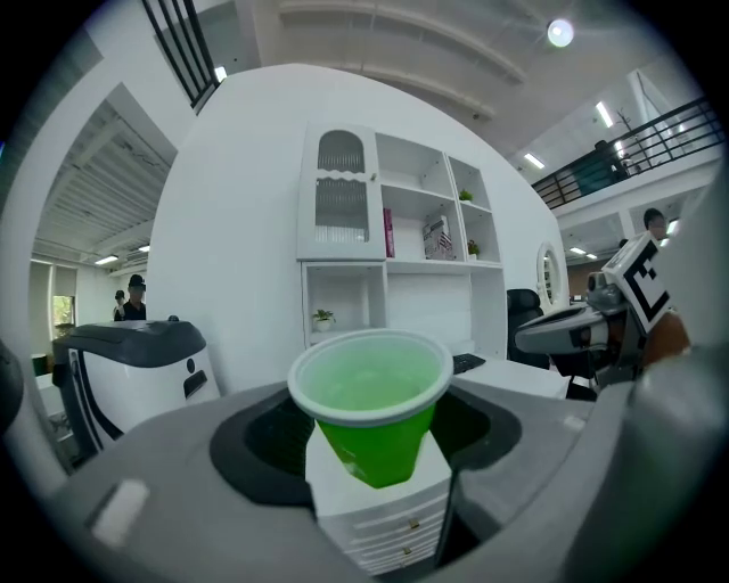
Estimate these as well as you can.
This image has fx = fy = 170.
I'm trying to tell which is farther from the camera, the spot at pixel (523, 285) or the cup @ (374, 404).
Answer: spot at pixel (523, 285)
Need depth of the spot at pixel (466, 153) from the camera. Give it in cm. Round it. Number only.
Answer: 109
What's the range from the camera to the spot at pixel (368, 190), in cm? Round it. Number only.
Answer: 57
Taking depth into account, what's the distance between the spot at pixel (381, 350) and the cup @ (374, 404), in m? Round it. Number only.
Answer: 0.04
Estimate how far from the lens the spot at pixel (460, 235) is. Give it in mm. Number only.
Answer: 698
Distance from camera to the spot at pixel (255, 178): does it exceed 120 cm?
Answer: no
